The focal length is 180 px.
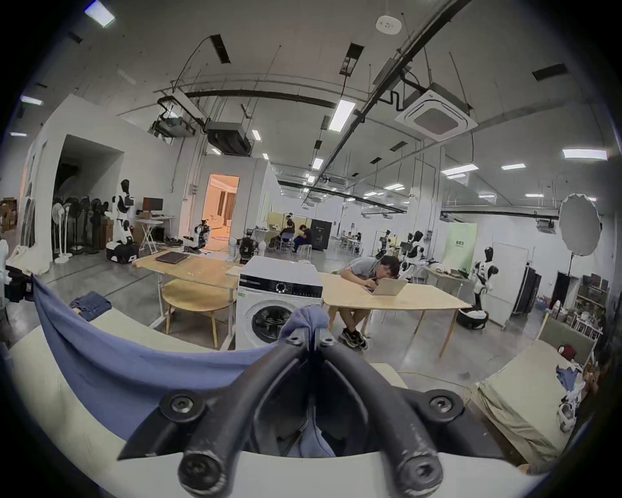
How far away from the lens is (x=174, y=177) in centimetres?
450.4

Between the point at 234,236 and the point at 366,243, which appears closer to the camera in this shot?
the point at 234,236

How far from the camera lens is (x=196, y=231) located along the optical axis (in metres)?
2.915

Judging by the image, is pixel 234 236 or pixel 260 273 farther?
pixel 234 236

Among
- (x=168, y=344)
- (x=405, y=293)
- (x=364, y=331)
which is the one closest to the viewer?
(x=168, y=344)

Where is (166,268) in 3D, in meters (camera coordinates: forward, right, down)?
(1.151, -1.137, 0.156)

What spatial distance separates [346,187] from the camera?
25.515ft

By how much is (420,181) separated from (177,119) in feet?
25.776

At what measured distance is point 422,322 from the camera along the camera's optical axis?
261.3cm

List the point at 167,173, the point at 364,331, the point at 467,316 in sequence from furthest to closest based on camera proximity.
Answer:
the point at 167,173 > the point at 467,316 > the point at 364,331

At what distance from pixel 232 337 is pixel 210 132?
201.18 inches

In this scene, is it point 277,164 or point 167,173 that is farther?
point 277,164

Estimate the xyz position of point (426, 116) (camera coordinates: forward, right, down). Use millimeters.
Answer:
(1979, 1777, -2036)

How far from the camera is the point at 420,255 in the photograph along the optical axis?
3.618m

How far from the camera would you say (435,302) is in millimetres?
1526

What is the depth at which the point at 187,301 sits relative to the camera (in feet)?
4.318

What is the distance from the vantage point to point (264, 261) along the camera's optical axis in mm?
1578

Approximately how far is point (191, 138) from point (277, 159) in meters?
3.990

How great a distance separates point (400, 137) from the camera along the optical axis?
5569 mm

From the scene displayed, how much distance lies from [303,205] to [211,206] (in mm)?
3723

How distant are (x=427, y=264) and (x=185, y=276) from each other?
4.324 m

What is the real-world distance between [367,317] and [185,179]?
237.87 inches

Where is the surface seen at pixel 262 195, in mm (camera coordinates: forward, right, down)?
(5981, -1662, -1829)
